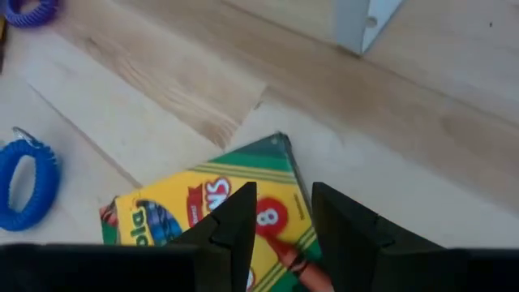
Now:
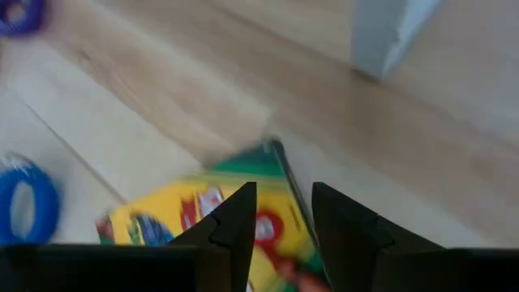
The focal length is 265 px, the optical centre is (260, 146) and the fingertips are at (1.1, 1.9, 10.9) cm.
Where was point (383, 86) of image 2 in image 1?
[364, 61]
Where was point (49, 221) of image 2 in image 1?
[47, 198]
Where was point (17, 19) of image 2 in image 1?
[29, 10]
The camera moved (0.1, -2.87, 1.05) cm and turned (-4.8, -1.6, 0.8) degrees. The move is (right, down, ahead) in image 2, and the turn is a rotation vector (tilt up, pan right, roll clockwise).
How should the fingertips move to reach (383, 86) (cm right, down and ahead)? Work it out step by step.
Same point in image 1: (364, 61)
Lens distortion: small
Without the rotation = (364, 61) rotated by (4.8, 1.6, -0.8) degrees = (375, 33)
Shift in y = 33 - 86 = -53 px
Pixels from centre = 33 - 146 = -113 px
Depth = (focal length * move down - pixels from centre * move ahead) / shift = (265 * (-2.87) - (-113) * 1.05) / (-53) = (-760.55 - (-118.65)) / (-53) = -641.9 / (-53) = 12.1 cm
Right of the camera = (x - centre x) * depth / focal length = (383 - 260) * 12.1 / 265 = 5.6 cm
Down from the camera = (y - centre y) * depth / focal length = (86 - 146) * 12.1 / 265 = -2.7 cm
Offset = (right, down, depth) - fingertips = (5.6, -2.7, 12.1) - (1.1, 1.9, 10.9) = (4.5, -4.6, 1.2) cm
If I closed now, would that point be between the fingertips? no
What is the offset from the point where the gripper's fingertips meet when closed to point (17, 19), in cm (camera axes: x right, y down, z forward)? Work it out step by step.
Same point in image 1: (29, 10)
Lens distortion: small
Without the rotation = (29, 10) rotated by (4.8, 1.6, -0.8) degrees = (29, -12)
Shift in y = -12 - 19 = -31 px
Pixels from centre = -12 - 146 = -158 px
Depth = (focal length * move down - pixels from centre * move ahead) / shift = (265 * (-2.87) - (-158) * 1.05) / (-31) = (-760.55 - (-165.9)) / (-31) = -594.65 / (-31) = 19.2 cm
Right of the camera ≈ -17.8 cm
Down from the camera ≈ -9.3 cm
Offset = (right, down, depth) - fingertips = (-17.8, -9.3, 19.2) - (1.1, 1.9, 10.9) = (-18.9, -11.2, 8.3) cm
If I closed now, would that point be between the fingertips? no
